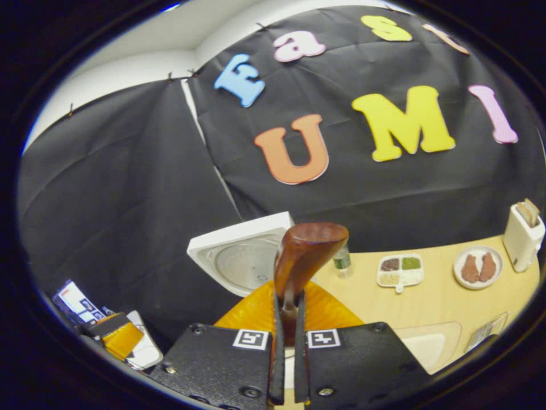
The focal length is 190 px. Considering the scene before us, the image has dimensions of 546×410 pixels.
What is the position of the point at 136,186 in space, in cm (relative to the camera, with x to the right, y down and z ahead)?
(-82.6, -13.2, 88.0)

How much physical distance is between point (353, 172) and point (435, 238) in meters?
0.501

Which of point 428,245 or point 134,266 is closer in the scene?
point 428,245

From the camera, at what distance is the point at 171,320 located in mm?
756

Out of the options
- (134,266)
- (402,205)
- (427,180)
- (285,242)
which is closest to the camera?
(285,242)

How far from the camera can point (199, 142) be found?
2.572ft

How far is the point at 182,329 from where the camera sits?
0.776m

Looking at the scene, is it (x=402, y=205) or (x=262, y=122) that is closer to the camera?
(x=402, y=205)

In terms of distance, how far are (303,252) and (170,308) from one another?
45.90 inches

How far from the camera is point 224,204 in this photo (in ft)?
2.848

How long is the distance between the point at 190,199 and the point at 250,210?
32.6 centimetres

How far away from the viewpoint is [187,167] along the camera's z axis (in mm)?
829

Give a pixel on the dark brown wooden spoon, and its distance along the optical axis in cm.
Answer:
[305,253], 7.9 cm

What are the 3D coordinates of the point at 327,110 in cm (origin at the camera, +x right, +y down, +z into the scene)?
(21.2, -43.6, 62.6)

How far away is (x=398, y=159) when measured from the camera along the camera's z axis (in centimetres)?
55.9

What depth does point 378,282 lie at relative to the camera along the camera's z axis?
1.537 feet

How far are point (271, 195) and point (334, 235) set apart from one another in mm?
803

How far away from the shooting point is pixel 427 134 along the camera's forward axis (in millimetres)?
446
